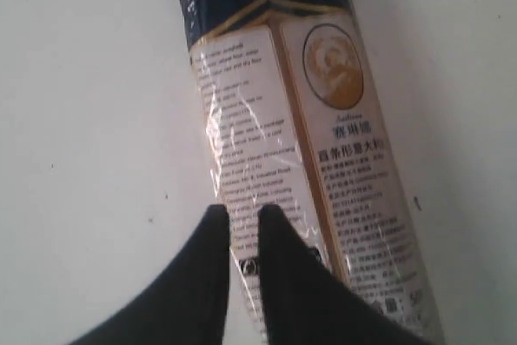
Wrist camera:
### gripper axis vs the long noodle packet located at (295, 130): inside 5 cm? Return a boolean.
True

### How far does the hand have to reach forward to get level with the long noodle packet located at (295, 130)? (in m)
Approx. 0.089 m.

